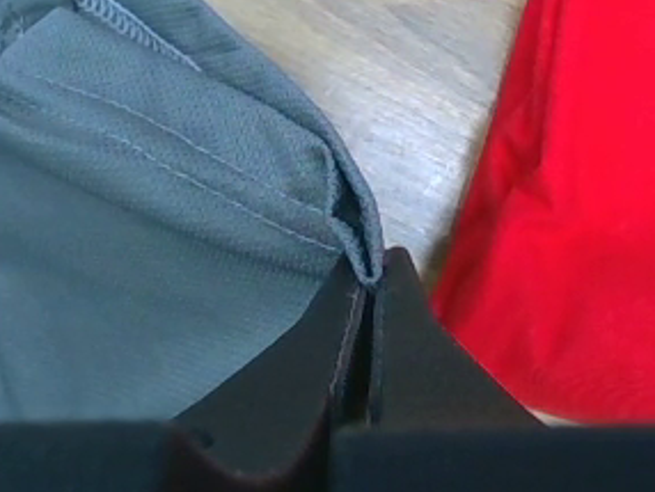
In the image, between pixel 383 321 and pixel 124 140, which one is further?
pixel 124 140

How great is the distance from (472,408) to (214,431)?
2.3 cm

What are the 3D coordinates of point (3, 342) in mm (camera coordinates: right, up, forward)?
(-86, -25, 253)

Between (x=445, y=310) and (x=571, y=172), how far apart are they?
2.02 inches

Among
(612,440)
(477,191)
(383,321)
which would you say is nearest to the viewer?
(612,440)

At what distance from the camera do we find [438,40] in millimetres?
264

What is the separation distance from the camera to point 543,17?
24.3 centimetres

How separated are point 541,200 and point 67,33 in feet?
0.419

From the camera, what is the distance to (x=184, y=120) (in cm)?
20.7

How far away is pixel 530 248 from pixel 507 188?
0.062ft

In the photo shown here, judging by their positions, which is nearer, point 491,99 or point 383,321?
point 383,321

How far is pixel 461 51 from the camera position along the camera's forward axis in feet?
0.868

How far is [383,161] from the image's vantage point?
0.879 feet

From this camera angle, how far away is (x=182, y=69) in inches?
8.14

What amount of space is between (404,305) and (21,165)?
145 mm

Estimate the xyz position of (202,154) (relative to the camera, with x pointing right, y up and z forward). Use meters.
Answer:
(-0.028, 0.021, 0.205)

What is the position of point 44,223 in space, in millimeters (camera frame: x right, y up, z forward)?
(-71, 6, 236)

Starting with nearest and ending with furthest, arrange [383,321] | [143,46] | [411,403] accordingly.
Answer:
[411,403] → [383,321] → [143,46]

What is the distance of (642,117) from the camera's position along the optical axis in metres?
0.242

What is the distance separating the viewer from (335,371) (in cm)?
9.5

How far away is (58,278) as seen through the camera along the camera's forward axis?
0.801ft

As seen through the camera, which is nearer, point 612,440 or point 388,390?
point 612,440

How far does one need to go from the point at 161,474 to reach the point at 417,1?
9.42 inches
